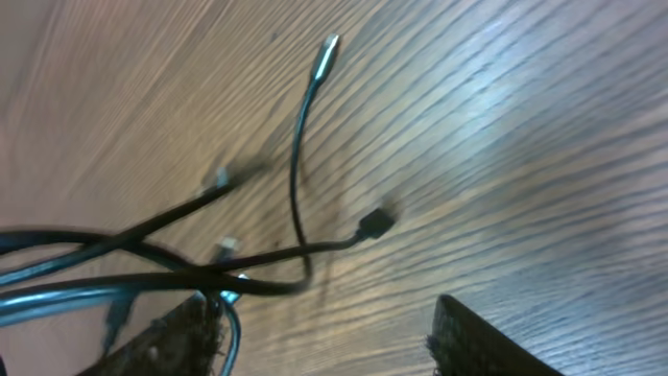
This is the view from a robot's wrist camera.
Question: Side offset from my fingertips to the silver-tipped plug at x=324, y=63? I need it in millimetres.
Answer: left: 6

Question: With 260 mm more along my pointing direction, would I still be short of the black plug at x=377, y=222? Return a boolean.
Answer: false

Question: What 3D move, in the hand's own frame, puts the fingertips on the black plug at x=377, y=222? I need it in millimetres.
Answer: right: 29, down: 43, forward: 121

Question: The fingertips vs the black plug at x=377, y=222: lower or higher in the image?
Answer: lower

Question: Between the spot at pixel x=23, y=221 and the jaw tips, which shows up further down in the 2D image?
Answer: the jaw tips

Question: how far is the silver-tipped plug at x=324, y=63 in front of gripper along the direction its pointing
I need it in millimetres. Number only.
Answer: 165

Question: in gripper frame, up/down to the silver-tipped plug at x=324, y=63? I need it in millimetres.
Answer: up: 52

